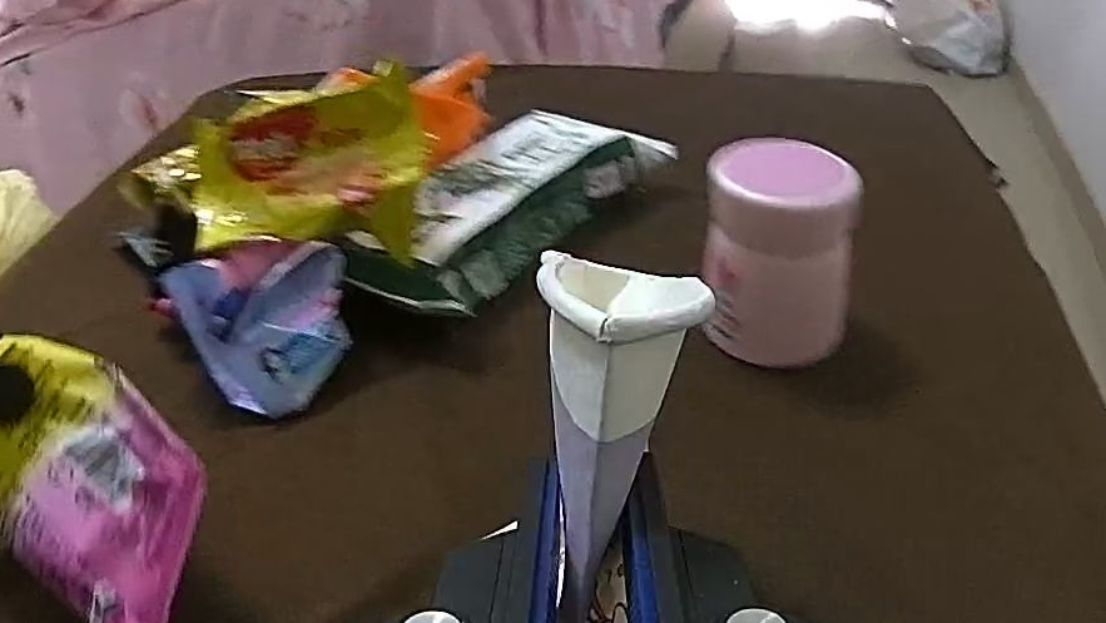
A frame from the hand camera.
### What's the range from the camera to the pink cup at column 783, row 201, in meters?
0.239 m.

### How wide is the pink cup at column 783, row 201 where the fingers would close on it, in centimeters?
5.0 cm.

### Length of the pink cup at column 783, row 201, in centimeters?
8.0 cm.

